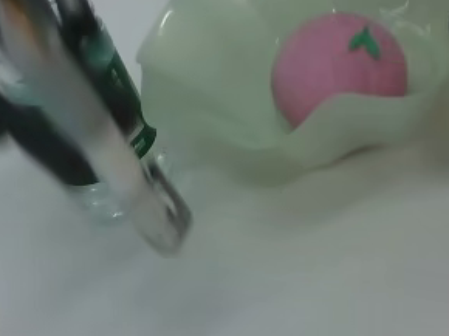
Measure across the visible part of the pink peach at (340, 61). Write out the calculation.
Physical size ≈ 6.3 cm
Opposite edges: (272, 81), (399, 45)
Apparent size = √((399 − 272)² + (81 − 45)²) = 132 px
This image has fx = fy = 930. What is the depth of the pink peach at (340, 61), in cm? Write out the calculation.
Depth = focal length × physical size ÷ apparent size = 930 × 6.3 ÷ 132 = 44.4 cm
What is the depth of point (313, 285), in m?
0.407
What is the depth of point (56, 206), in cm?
53.4
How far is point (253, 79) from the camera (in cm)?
53.8
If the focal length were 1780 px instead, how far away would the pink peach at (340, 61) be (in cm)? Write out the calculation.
Depth = focal length × physical size ÷ apparent size = 1780 × 6.3 ÷ 132 = 85.0 cm
